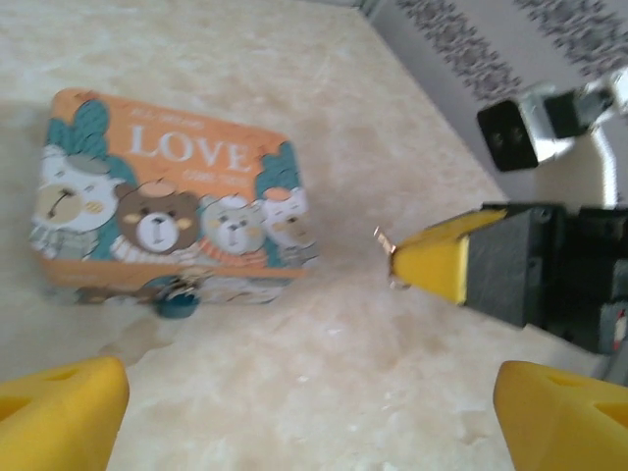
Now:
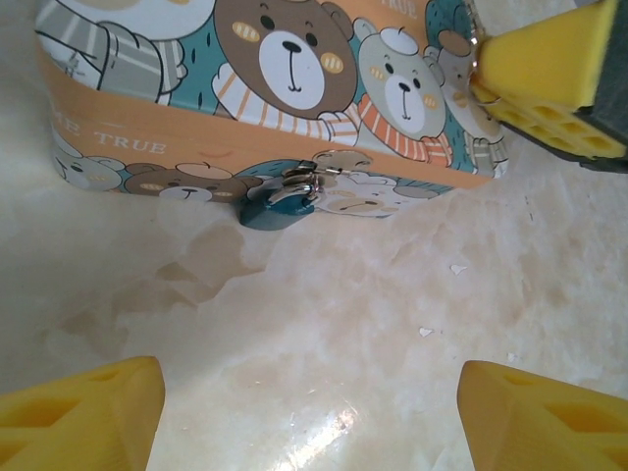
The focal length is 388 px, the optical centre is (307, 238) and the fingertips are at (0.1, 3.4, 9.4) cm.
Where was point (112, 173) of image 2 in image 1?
[72, 294]
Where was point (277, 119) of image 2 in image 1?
[146, 258]
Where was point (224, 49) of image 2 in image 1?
[120, 229]
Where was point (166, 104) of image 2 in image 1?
[85, 260]
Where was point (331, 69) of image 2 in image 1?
[182, 226]
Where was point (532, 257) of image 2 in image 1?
[407, 317]
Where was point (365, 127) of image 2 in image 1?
[203, 253]
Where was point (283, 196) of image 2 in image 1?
[173, 295]
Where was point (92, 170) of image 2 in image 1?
[61, 293]
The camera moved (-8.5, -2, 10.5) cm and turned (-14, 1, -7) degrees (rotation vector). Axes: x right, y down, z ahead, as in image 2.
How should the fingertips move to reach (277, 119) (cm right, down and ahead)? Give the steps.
In image 1: (146, 258)
Lens distortion: small
Without the rotation = (146, 258) rotated by (14, -1, 7) degrees = (139, 141)
Parallax in x = 139 − 277 = -138 px
Pixels from centre = 139 − 307 = -168 px
Depth = (focal length × move right − pixels from centre × move ahead) ÷ parallax = (388 × (-8.5) − (-168) × 10.5) ÷ (-138) = (-3298 − (-1764)) ÷ (-138) = -1534 ÷ (-138) = 11.1 cm
Right of the camera = (x − centre x) × depth ÷ focal length = (277 − 307) × 11.1 ÷ 388 = -0.9 cm
Down from the camera = (y − centre y) × depth ÷ focal length = (119 − 238) × 11.1 ÷ 388 = -3.4 cm
Offset = (right, down, depth) − fingertips = (-0.9, -3.4, 11.1) − (0.1, 3.4, 9.4) = (-1.0, -6.8, 1.7) cm
Between the fingers? no
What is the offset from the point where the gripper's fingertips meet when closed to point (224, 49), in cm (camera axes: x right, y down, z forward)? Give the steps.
In image 1: (120, 229)
Lens distortion: small
Without the rotation = (120, 229) rotated by (14, -1, 7) degrees = (112, 106)
Parallax in x = 112 − 224 = -112 px
Pixels from centre = 112 − 307 = -195 px
Depth = (focal length × move right − pixels from centre × move ahead) ÷ parallax = (388 × (-8.5) − (-195) × 10.5) ÷ (-112) = (-3298 − (-2047.5)) ÷ (-112) = -1250.5 ÷ (-112) = 11.2 cm
Right of the camera = (x − centre x) × depth ÷ focal length = (224 − 307) × 11.2 ÷ 388 = -2.4 cm
Down from the camera = (y − centre y) × depth ÷ focal length = (49 − 238) × 11.2 ÷ 388 = -5.5 cm
Offset = (right, down, depth) − fingertips = (-2.4, -5.5, 11.2) − (0.1, 3.4, 9.4) = (-2.5, -8.9, 1.8) cm
Between the fingers? no
